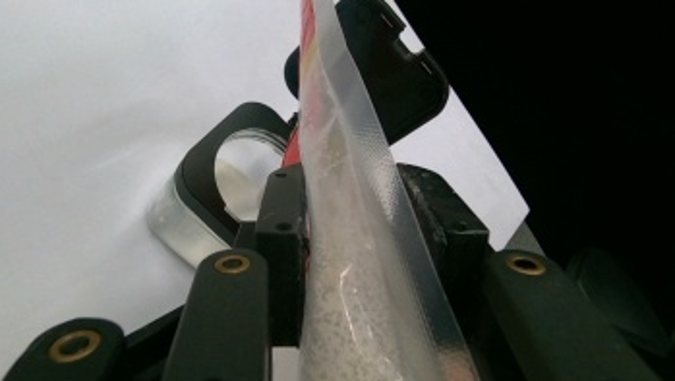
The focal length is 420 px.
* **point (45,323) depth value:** 8.1 inches
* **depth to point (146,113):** 10.8 inches
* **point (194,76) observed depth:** 12.1 inches
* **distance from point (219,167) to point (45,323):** 5.6 inches
